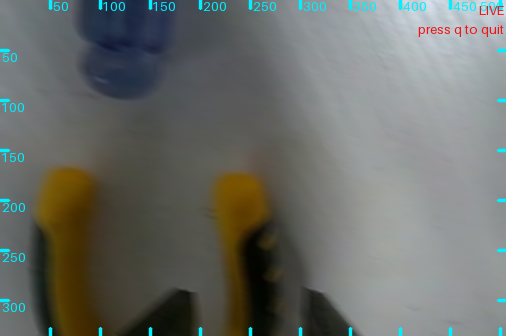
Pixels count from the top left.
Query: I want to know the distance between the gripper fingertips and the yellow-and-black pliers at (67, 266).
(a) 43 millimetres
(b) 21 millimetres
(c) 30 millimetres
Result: a
